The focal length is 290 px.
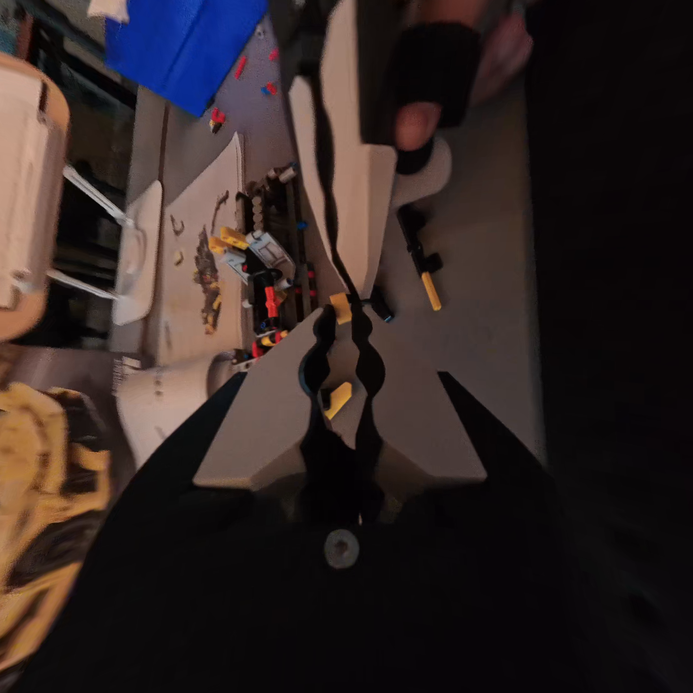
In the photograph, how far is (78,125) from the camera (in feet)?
10.026

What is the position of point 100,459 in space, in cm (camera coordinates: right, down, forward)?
(-29.7, 13.7, 35.1)

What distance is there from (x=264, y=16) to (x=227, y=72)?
0.244 ft

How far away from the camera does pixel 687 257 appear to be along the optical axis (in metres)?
0.101

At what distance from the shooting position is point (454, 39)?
0.094m

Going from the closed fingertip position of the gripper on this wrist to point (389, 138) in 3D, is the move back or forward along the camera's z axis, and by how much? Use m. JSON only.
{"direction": "back", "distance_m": 0.049}

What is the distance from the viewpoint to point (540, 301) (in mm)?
134

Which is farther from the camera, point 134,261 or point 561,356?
point 134,261

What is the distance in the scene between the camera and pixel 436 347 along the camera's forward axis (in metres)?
0.173

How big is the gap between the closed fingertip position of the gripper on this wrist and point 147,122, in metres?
0.675

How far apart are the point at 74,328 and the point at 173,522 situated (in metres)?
2.472

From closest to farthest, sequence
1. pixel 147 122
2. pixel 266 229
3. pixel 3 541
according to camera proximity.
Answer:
1. pixel 266 229
2. pixel 3 541
3. pixel 147 122

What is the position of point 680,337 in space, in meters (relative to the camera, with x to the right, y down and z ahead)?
(0.115, -0.003, 0.100)

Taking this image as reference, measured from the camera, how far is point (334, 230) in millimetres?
140

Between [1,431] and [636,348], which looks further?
[1,431]

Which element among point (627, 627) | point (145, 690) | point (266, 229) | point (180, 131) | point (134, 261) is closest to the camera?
point (145, 690)

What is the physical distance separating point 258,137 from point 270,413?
34.3cm

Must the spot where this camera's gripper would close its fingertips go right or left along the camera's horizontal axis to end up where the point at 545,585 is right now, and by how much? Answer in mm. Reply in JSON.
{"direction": "right", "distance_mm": 32}

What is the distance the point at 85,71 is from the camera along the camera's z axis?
1.603 m

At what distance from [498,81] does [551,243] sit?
0.283ft

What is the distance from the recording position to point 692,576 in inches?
3.67

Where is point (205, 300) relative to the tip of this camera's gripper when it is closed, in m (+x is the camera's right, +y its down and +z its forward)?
(-0.162, -0.038, 0.182)

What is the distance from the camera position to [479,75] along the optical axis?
0.131m

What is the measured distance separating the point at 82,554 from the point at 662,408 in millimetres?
509

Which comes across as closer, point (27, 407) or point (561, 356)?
point (561, 356)

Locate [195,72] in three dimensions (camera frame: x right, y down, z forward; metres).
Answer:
(-0.184, -0.334, 0.355)

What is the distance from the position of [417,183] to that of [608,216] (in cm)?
7.7
